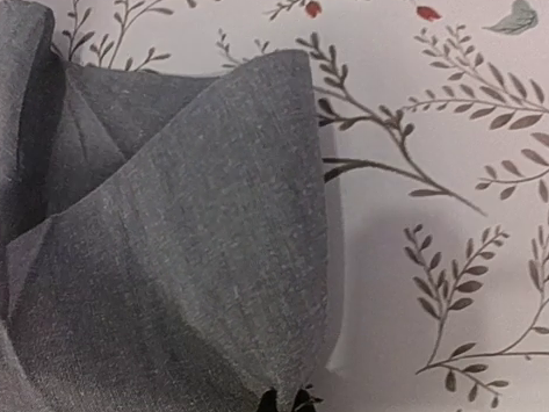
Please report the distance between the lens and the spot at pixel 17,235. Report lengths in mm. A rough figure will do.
128 millimetres
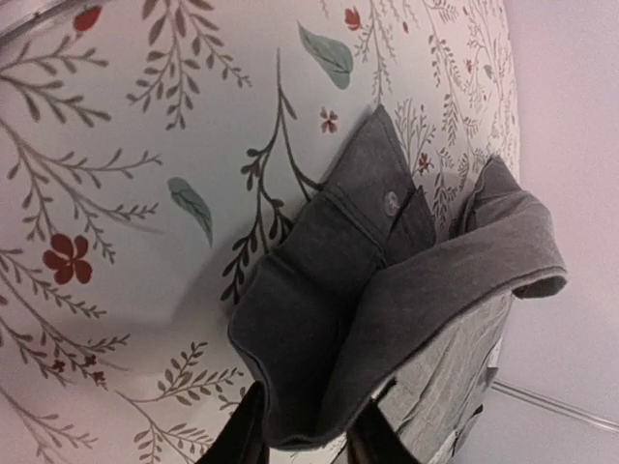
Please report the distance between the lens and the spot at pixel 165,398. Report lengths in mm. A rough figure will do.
96 millimetres
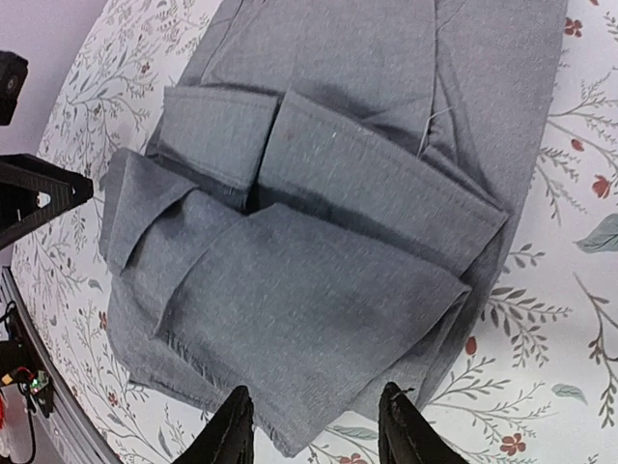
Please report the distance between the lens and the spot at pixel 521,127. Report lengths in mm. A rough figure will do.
126 millimetres
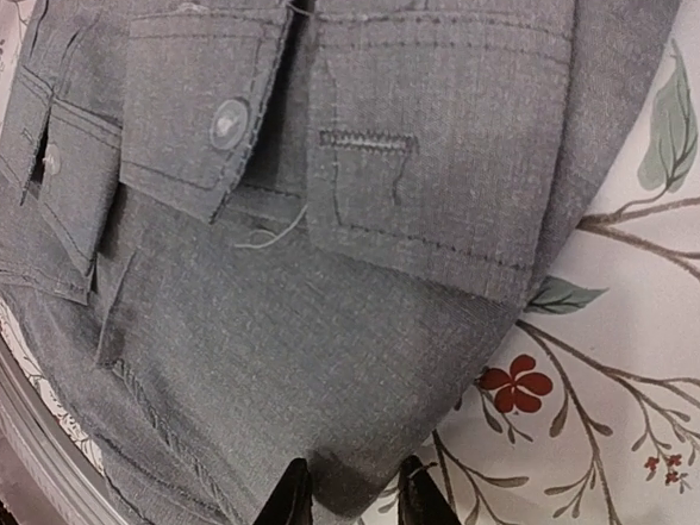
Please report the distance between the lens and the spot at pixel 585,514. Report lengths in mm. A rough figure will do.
78 millimetres
